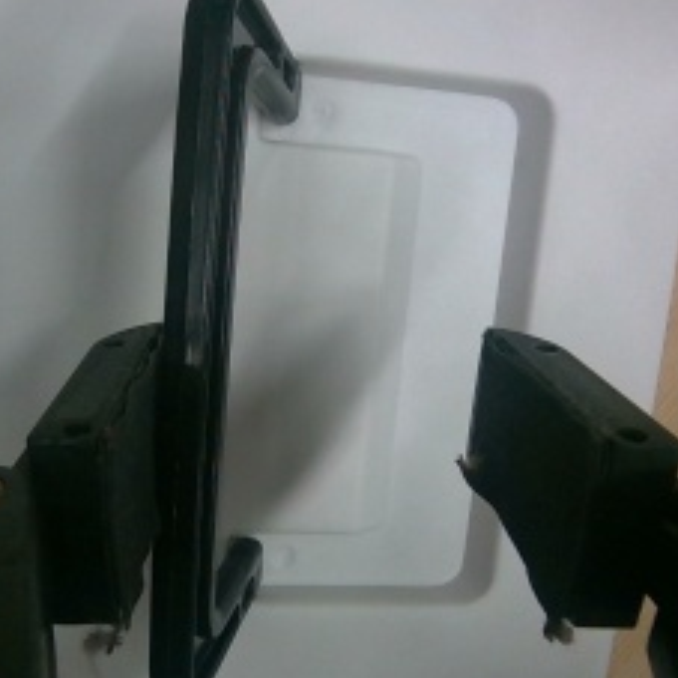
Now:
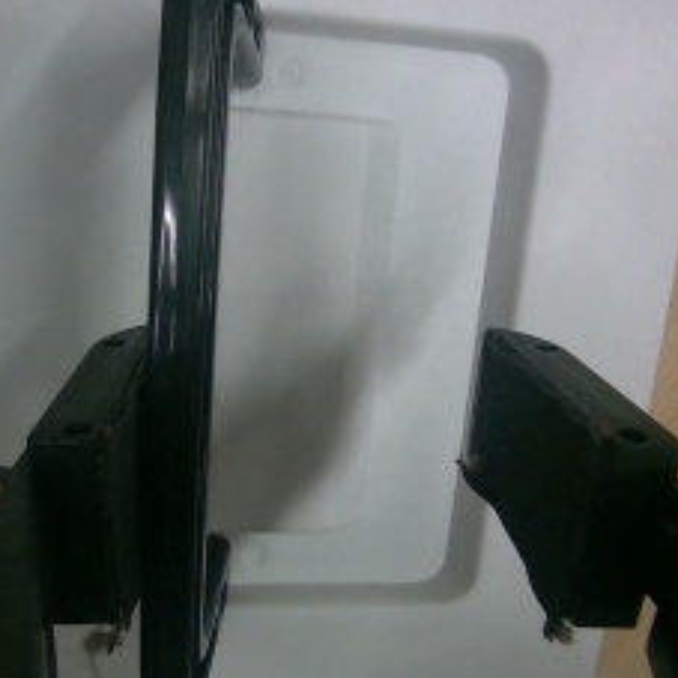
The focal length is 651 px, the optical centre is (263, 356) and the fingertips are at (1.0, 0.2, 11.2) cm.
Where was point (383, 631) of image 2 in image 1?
[406, 632]
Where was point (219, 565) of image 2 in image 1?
[245, 566]
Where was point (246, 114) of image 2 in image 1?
[280, 147]
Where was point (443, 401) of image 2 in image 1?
[459, 409]
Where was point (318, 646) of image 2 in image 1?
[343, 647]
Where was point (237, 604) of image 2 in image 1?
[264, 605]
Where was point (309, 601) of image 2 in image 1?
[334, 602]
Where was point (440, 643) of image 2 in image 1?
[459, 644]
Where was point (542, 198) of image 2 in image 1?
[549, 226]
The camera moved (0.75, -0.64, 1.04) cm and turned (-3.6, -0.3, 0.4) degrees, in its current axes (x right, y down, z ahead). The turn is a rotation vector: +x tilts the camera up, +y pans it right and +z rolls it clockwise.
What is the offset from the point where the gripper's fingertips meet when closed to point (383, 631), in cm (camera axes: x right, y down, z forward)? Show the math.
Same point in image 1: (406, 632)
Lens distortion: small
Without the rotation = (406, 632) rotated by (3.6, 0.3, -0.4) degrees = (408, 584)
Shift in y = 584 - 631 = -47 px
Pixels from centre = 584 - 356 = 228 px
Depth = (focal length * move down - pixels from centre * move ahead) / shift = (651 * (-0.64) - 228 * 1.04) / (-47) = (-416.64 - 237.12) / (-47) = -653.76 / (-47) = 13.9 cm
Right of the camera = (x - centre x) * depth / focal length = (383 - 263) * 13.9 / 651 = 2.6 cm
Down from the camera = (y - centre y) * depth / focal length = (631 - 356) * 13.9 / 651 = 5.9 cm
From the fingertips = (right, down, depth) - fingertips = (2.6, 5.9, 13.9) - (1.0, 0.2, 11.2) = (1.6, 5.7, 2.7) cm
Between the fingers? no
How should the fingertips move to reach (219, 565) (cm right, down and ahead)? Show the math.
Same point in image 1: (245, 566)
Lens distortion: small
Without the rotation = (245, 566) rotated by (3.6, 0.3, -0.4) degrees = (250, 522)
Shift in y = 522 - 565 = -43 px
Pixels from centre = 522 - 356 = 166 px
Depth = (focal length * move down - pixels from centre * move ahead) / shift = (651 * (-0.64) - 166 * 1.04) / (-43) = (-416.64 - 172.64) / (-43) = -589.28 / (-43) = 13.7 cm
Right of the camera = (x - centre x) * depth / focal length = (219 - 263) * 13.7 / 651 = -0.9 cm
Down from the camera = (y - centre y) * depth / focal length = (565 - 356) * 13.7 / 651 = 4.4 cm
From the fingertips = (right, down, depth) - fingertips = (-0.9, 4.4, 13.7) - (1.0, 0.2, 11.2) = (-1.9, 4.2, 2.5) cm
Between the fingers? no
